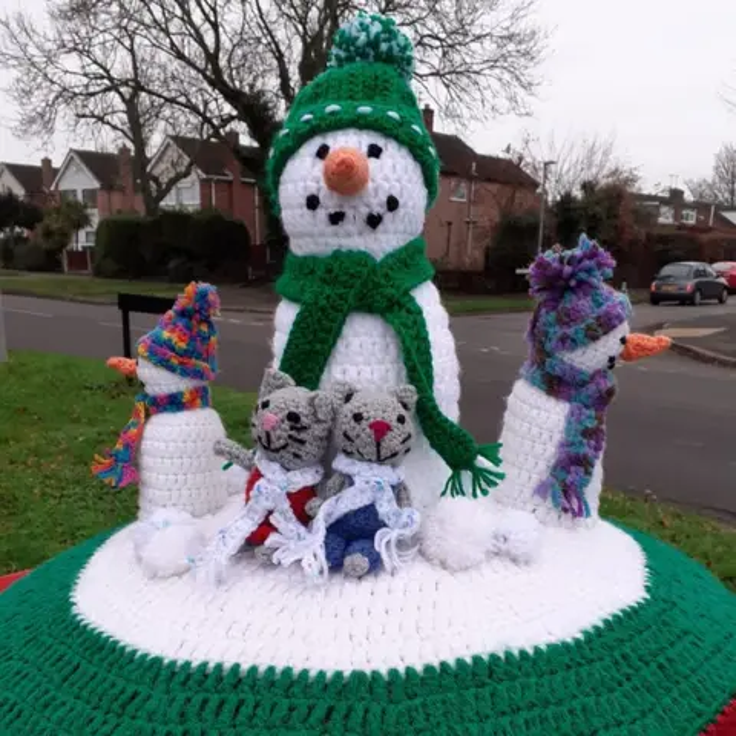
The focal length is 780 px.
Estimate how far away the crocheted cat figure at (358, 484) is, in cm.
129.2
